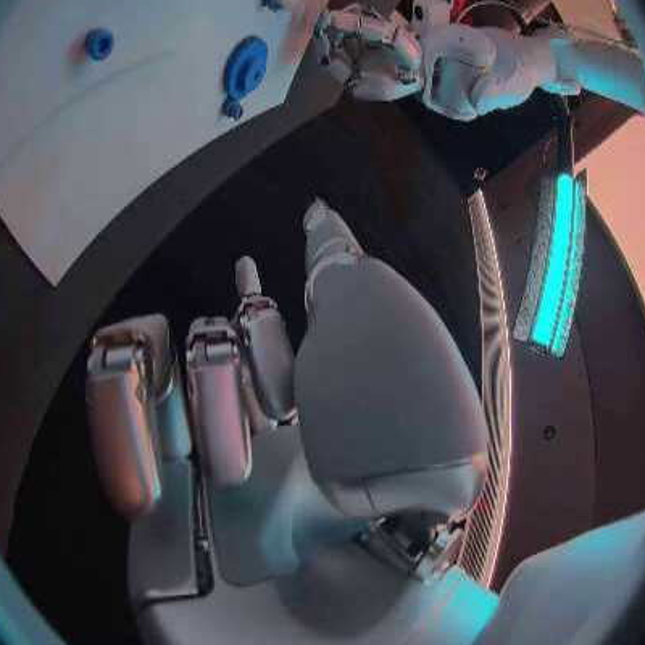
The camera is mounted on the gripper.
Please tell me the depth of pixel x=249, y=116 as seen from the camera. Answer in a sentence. In camera coordinates, pixel x=249, y=116 has a depth of 25.1 cm.
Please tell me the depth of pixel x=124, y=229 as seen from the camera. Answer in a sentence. In camera coordinates, pixel x=124, y=229 has a depth of 16.8 cm.
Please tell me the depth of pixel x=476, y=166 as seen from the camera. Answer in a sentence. In camera coordinates, pixel x=476, y=166 has a depth of 182.6 cm.
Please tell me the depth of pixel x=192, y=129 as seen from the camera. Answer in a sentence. In camera coordinates, pixel x=192, y=129 has a depth of 16.7 cm.
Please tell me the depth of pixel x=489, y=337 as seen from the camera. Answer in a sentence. In camera coordinates, pixel x=489, y=337 has a depth of 128.0 cm.
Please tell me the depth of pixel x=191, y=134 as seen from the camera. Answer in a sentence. In camera coordinates, pixel x=191, y=134 has a depth of 17.1 cm.
